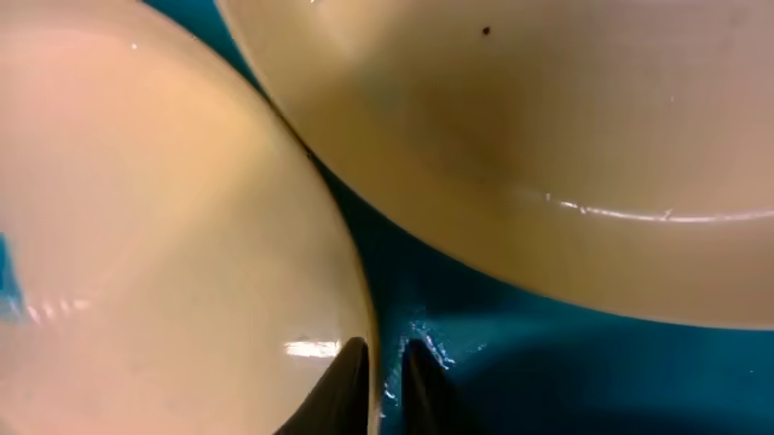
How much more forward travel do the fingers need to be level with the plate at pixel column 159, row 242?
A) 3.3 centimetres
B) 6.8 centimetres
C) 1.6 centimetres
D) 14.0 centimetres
A
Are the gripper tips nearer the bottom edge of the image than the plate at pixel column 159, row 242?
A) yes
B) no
A
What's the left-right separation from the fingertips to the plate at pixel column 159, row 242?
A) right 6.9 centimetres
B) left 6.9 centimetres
B
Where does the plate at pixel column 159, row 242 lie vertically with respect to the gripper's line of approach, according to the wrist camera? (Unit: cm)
Up 1.4 centimetres
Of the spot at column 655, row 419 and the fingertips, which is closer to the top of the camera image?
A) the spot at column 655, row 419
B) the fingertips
B
